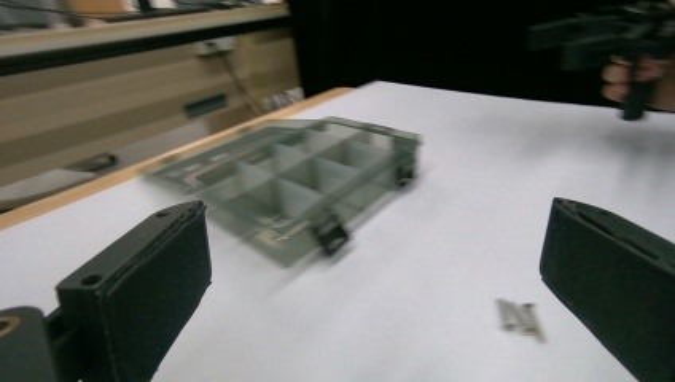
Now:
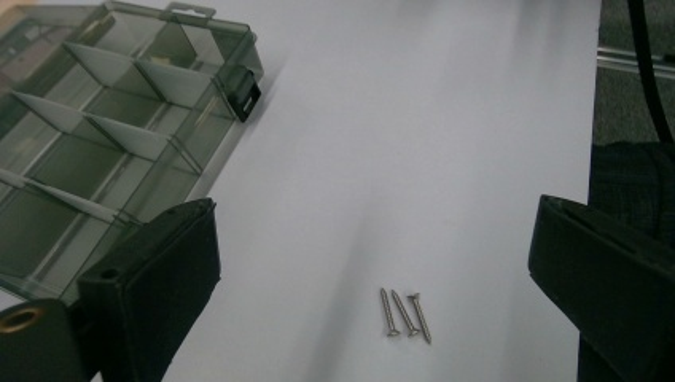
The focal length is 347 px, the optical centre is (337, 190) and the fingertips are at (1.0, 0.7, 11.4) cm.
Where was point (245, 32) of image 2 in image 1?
[415, 139]
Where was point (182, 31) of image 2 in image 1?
[369, 135]
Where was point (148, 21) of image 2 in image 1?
[349, 128]
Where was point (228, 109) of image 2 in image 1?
[393, 176]
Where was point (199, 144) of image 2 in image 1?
[364, 195]
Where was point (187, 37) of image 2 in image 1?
[370, 140]
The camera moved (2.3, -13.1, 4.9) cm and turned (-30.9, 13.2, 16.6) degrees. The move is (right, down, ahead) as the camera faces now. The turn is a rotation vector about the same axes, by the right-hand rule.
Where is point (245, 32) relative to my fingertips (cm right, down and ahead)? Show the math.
Match in image 1: (415, 139)
Lens distortion: small
Corrected for the turn = (415, 139) rotated by (30.9, -13.2, -16.6) degrees = (288, -103)
Disparity in y = -103 − 32 = -135 px
Pixels from centre = -103 − 190 = -293 px
Depth = (focal length × move down − pixels from centre × move ahead) / disparity = (347 × (-13.1) − (-293) × 4.9) / (-135) = (-4545.7 − (-1435.7)) / (-135) = -3110 / (-135) = 23.0 cm
Right of the camera = (x − centre x) × depth / focal length = (245 − 337) × 23.0 / 347 = -6.1 cm
Down from the camera = (y − centre y) × depth / focal length = (32 − 190) × 23.0 / 347 = -10.5 cm
From the fingertips = (right, down, depth) − fingertips = (-6.1, -10.5, 23.0) − (1.0, 0.7, 11.4) = (-7.1, -11.2, 11.6) cm
Is that point where the fingertips would close? no
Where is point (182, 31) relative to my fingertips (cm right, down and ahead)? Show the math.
Match in image 1: (369, 135)
Lens distortion: small
Corrected for the turn = (369, 135) rotated by (30.9, -13.2, -16.6) degrees = (229, -97)
Disparity in y = -97 − 31 = -128 px
Pixels from centre = -97 − 190 = -287 px
Depth = (focal length × move down − pixels from centre × move ahead) / disparity = (347 × (-13.1) − (-287) × 4.9) / (-128) = (-4545.7 − (-1406.3)) / (-128) = -3139.4 / (-128) = 24.5 cm
Right of the camera ≈ -11.1 cm
Down from the camera ≈ -11.4 cm
From the fingertips = (right, down, depth) − fingertips = (-11.1, -11.4, 24.5) − (1.0, 0.7, 11.4) = (-12.1, -12.1, 13.1) cm
Is that point where the fingertips would close? no
